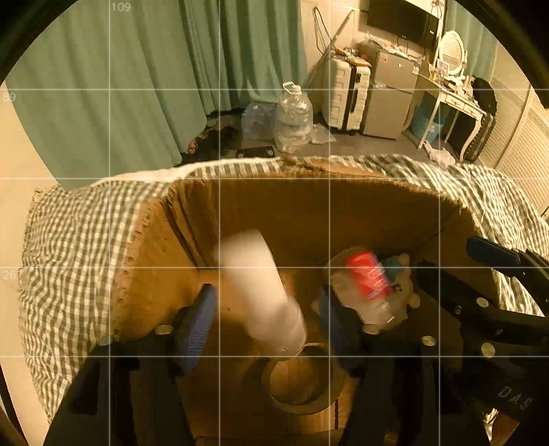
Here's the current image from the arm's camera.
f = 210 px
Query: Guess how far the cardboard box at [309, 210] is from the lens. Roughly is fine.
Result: Roughly 146 millimeters.
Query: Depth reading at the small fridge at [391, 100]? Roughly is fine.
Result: Roughly 1193 millimeters.
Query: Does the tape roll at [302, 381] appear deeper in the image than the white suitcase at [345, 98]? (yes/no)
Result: No.
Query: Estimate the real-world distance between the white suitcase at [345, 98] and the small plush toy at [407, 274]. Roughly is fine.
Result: Roughly 1517 millimeters.
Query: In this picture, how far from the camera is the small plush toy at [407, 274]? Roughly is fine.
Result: Roughly 197 millimeters.
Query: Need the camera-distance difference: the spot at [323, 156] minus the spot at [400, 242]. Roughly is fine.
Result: Roughly 1158 millimeters.
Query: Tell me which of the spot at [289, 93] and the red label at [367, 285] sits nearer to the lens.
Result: The red label at [367, 285].
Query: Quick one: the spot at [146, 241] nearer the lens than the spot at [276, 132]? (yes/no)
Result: Yes.
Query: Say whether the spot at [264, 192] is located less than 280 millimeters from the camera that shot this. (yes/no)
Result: Yes.
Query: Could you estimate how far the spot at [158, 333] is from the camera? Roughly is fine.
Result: Roughly 74 millimeters.
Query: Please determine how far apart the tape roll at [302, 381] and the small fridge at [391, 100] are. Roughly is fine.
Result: Roughly 1820 millimeters.
